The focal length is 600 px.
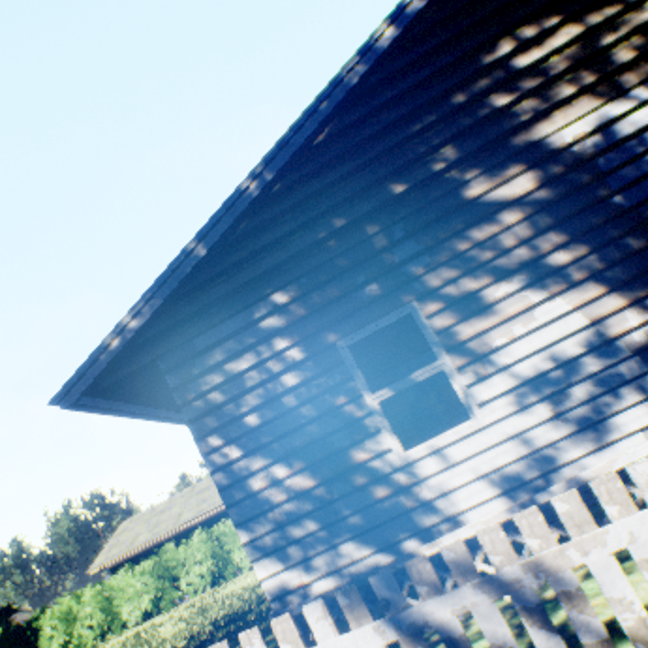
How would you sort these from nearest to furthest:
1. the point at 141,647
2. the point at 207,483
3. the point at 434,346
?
the point at 434,346 < the point at 141,647 < the point at 207,483

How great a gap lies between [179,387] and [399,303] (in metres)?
2.87

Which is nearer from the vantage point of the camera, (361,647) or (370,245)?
(361,647)

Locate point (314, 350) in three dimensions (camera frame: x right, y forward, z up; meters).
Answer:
(-0.15, 7.28, -0.34)

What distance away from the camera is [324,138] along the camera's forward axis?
7.83 metres

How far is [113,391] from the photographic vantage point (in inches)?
306

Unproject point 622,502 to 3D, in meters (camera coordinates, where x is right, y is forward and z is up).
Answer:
(1.36, 2.95, -0.85)

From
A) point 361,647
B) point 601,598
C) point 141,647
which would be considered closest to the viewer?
point 361,647

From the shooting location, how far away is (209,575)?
90.8 ft

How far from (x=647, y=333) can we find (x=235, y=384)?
451cm

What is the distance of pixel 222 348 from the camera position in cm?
742

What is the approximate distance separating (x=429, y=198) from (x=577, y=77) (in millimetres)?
2047

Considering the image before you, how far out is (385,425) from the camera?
703 centimetres

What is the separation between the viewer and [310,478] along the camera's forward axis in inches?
274

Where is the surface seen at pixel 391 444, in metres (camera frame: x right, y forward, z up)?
(0.73, 6.93, -1.40)

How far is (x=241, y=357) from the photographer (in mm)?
7366

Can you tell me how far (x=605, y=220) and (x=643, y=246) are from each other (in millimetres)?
470

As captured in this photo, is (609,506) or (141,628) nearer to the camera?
(609,506)

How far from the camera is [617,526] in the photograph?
114 inches

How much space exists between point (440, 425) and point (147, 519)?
24.6 m

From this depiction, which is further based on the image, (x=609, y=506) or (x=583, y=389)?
(x=583, y=389)

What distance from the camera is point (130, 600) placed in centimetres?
2753

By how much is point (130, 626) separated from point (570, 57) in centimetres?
2906
